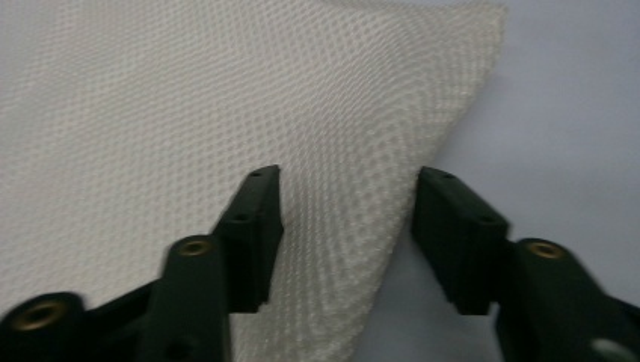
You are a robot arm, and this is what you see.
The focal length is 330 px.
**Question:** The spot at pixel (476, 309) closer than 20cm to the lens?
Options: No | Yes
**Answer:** Yes

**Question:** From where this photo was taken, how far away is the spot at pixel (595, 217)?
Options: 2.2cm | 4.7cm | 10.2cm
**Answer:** 10.2cm

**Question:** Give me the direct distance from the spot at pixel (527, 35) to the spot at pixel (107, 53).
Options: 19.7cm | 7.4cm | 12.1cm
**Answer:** 19.7cm

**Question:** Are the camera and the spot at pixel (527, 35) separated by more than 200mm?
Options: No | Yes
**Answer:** No

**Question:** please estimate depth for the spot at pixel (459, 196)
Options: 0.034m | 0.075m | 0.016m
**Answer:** 0.075m

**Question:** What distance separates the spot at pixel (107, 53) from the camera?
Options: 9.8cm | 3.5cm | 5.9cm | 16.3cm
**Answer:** 16.3cm

